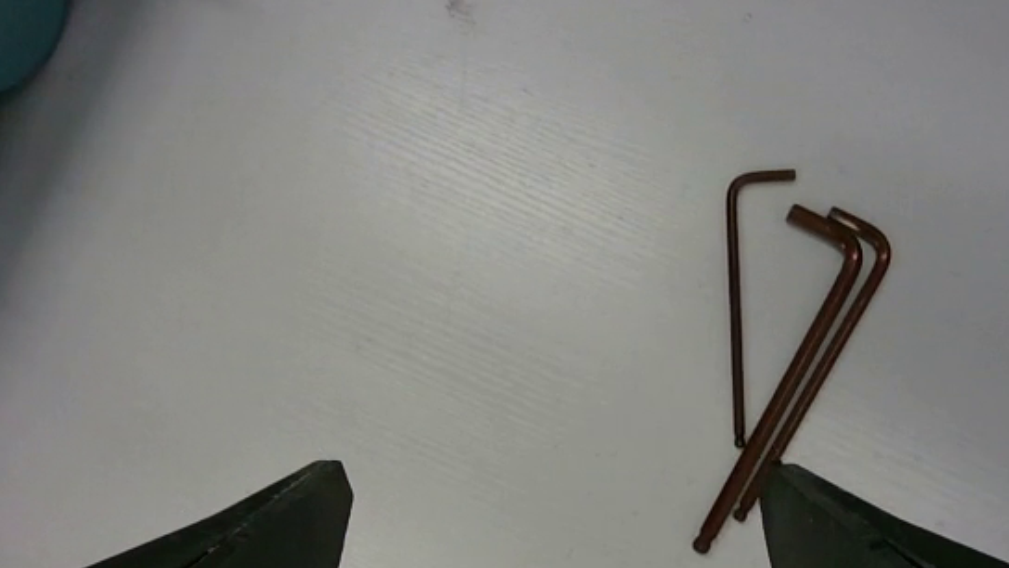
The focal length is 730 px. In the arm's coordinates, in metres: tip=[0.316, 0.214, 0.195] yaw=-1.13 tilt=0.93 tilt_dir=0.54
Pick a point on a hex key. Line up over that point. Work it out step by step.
Hex key: at (839, 234)
Going straight down, the gripper lands at: (616, 450)
Error right in the picture: about 0.100 m
Error up in the picture: about 0.094 m
Picture right, in the arm's axes = (cos(yaw), sin(yaw)) = (cos(-1.13), sin(-1.13)) = (0.427, -0.904)
Picture up, in the arm's axes = (-sin(yaw), cos(yaw)) = (0.904, 0.427)
Move = error right * picture right + error up * picture up = 0.100 * (0.427, -0.904) + 0.094 * (0.904, 0.427) = (0.128, -0.050) m
Target = tip + move = (0.316, 0.214) + (0.128, -0.050) = (0.444, 0.164) m
Length of the move = sqrt(0.128^2 + (-0.050)^2) = 0.137 m
Lined up to begin with (within 0.02 m)? 0.137 >= 0.02, so no
